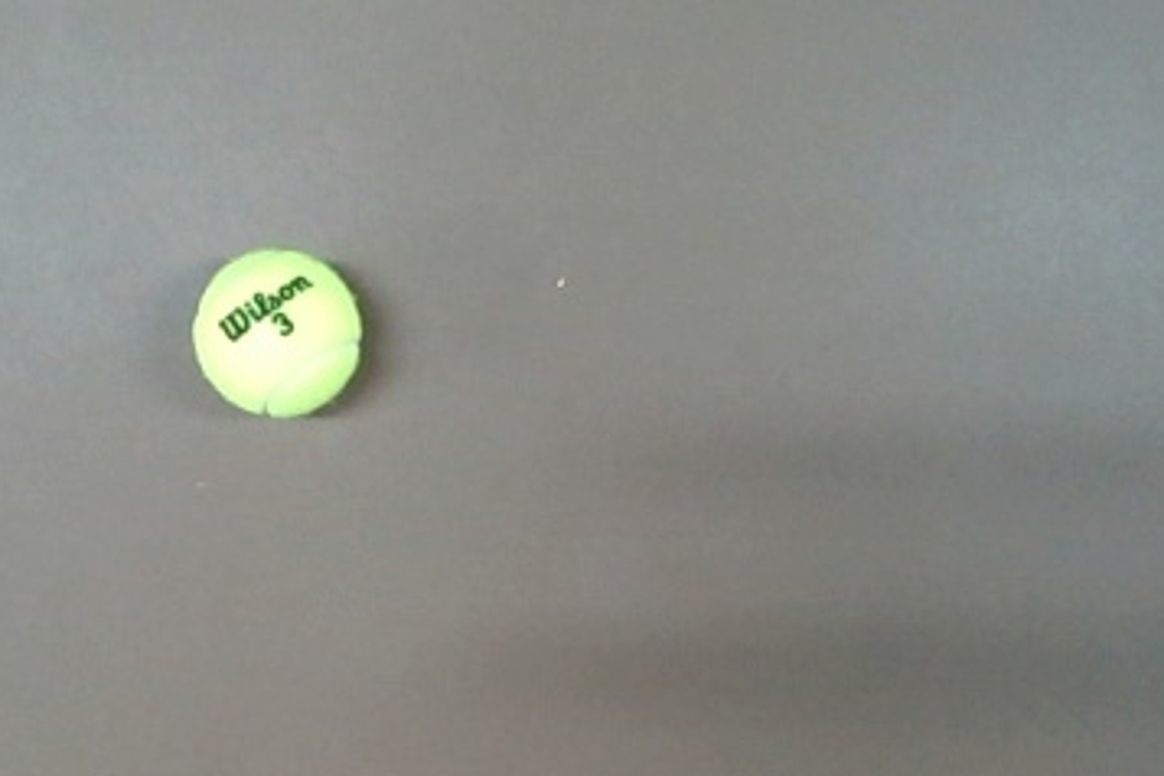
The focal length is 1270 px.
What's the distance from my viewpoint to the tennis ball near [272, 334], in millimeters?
Approximately 497 millimeters.

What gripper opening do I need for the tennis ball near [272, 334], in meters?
Just about 0.070 meters.

